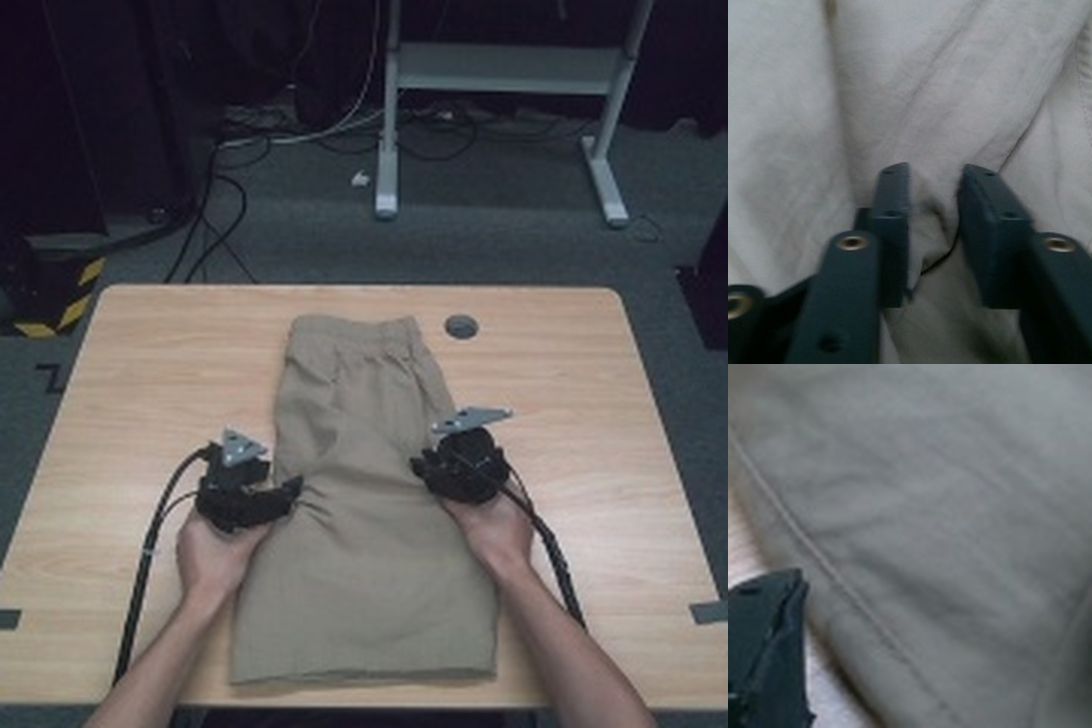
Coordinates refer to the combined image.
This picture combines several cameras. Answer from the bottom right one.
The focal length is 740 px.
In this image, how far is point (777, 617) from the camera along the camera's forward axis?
0.086 metres

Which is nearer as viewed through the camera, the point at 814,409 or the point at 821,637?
the point at 821,637

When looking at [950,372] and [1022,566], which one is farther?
[950,372]

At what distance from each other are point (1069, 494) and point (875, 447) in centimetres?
3.2

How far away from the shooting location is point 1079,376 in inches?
5.65

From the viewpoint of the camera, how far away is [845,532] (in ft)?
0.359

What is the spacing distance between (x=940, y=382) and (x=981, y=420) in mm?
11

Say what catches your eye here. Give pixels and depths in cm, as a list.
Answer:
- shorts [1046,399]: 13.6 cm

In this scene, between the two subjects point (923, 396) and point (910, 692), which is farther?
point (923, 396)

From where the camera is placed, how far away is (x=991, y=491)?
118 millimetres

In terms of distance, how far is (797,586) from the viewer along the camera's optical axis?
0.310ft

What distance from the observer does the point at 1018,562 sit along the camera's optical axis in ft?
0.360

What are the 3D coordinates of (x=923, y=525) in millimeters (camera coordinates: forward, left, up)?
(112, -2, 3)

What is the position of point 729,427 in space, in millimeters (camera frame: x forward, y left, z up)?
(128, 31, 20)

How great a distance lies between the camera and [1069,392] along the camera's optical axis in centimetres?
13.9

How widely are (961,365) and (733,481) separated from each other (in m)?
0.047

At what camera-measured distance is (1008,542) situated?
11.2 cm
